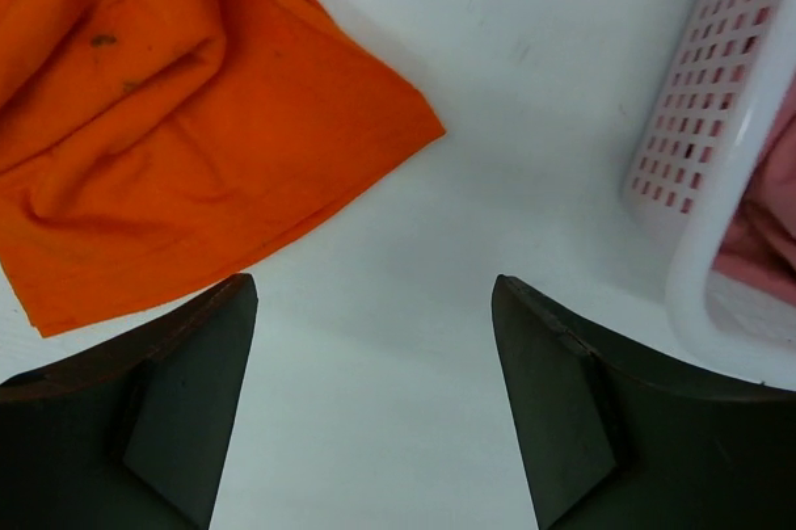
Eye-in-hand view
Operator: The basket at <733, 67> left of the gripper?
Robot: no
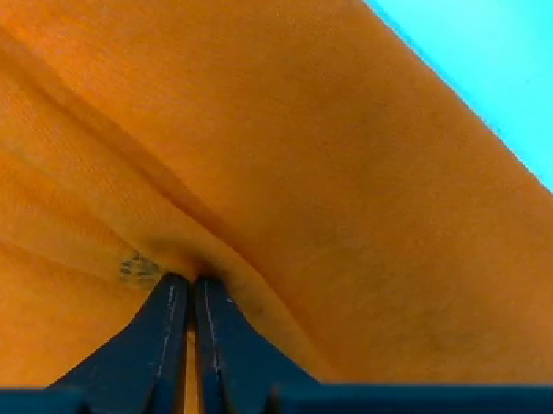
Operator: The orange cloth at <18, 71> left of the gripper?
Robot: yes
